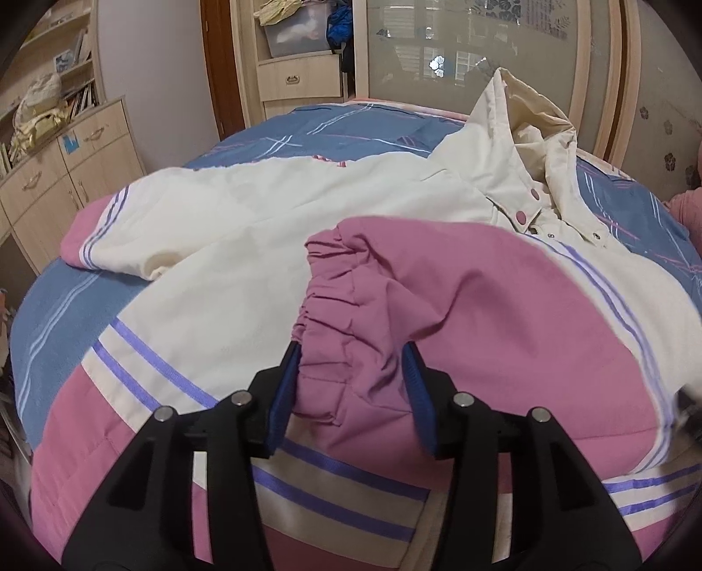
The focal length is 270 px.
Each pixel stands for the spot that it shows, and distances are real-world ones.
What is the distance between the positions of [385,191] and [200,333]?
7.33 inches

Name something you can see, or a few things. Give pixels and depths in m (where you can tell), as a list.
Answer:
- large padded jacket [228,246]: 0.168 m
- glass-door wardrobe [439,57]

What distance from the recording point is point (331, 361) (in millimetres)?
120

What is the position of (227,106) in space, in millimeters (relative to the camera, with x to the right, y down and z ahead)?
(-993, -1389, 1661)

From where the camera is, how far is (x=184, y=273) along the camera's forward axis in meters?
0.150

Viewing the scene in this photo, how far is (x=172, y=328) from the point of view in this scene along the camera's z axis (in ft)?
0.435

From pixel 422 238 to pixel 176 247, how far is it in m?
0.173

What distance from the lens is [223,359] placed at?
13.2 cm

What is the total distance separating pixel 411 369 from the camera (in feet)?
0.327

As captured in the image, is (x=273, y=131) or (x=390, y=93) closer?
(x=273, y=131)

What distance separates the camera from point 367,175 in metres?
0.247

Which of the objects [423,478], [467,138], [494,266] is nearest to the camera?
[423,478]

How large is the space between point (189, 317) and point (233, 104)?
2.208 meters

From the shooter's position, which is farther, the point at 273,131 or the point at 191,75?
the point at 191,75

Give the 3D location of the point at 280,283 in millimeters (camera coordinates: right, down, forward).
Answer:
(-46, 2, 167)

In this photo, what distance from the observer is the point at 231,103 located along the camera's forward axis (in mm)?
1636

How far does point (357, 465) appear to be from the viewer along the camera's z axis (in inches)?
3.86

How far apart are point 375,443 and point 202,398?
0.294 feet
